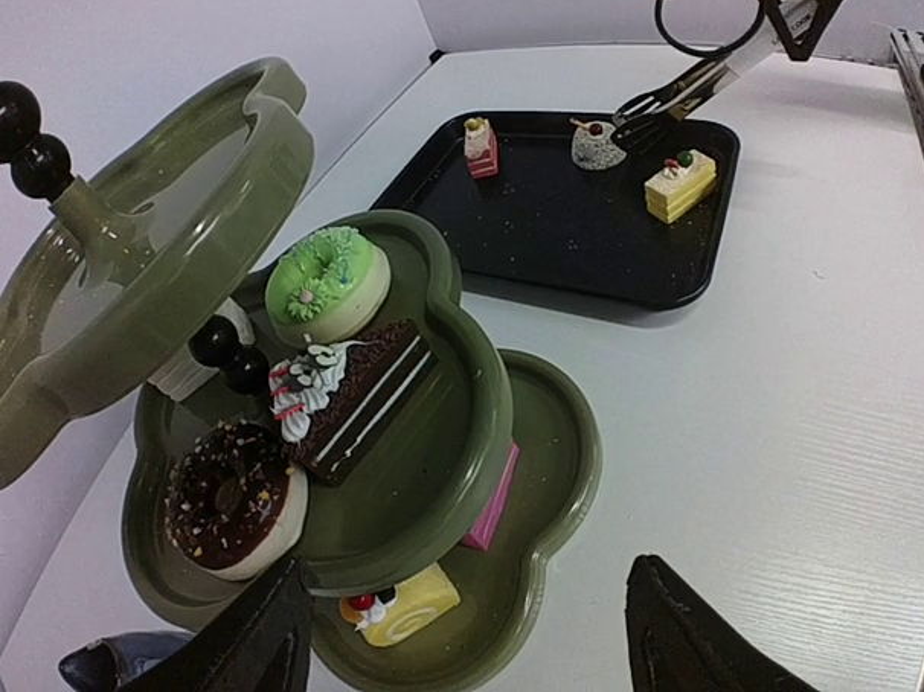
> If the gripper is at the image centre, which way, left or right, must it move in the image to get away from the chocolate doughnut at (229, 493)?
A. left
B. right
B. right
> If this photo were flipped upside down, would the iced doughnut at (325, 281) appear below the layered slice at (359, 395)?
A. no
B. yes
B. yes
